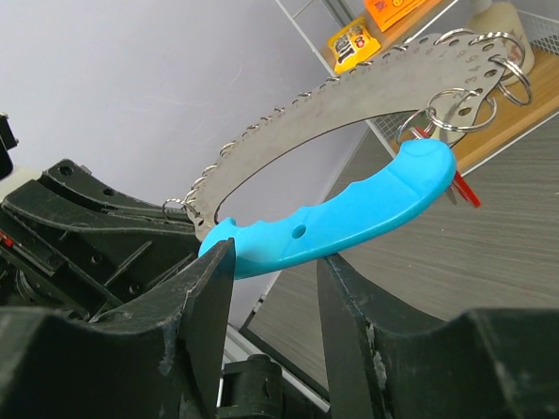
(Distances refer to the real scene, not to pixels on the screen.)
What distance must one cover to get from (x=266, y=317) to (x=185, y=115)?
41.3cm

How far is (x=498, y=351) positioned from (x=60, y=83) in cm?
69.4

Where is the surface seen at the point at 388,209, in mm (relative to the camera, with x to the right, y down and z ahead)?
(35, 0, 118)

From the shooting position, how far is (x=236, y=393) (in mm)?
430

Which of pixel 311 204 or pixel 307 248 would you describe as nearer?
pixel 307 248

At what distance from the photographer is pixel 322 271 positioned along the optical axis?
127mm

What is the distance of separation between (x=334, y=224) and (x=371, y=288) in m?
0.04

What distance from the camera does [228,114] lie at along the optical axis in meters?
0.74

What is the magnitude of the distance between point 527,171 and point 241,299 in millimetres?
562

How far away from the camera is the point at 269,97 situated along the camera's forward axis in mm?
785

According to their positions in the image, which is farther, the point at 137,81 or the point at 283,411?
the point at 137,81

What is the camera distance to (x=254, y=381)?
43.5 cm

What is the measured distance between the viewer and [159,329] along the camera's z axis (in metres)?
0.06

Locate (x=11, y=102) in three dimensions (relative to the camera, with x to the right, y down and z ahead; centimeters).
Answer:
(-40.3, -16.1, 55.0)

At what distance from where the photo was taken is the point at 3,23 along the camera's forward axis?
1.758 feet

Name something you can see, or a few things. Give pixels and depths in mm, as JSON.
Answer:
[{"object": "blue handle", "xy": [355, 216], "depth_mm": 126}, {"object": "rack", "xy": [543, 70], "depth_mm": 581}]

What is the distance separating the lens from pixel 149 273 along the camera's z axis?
230 mm
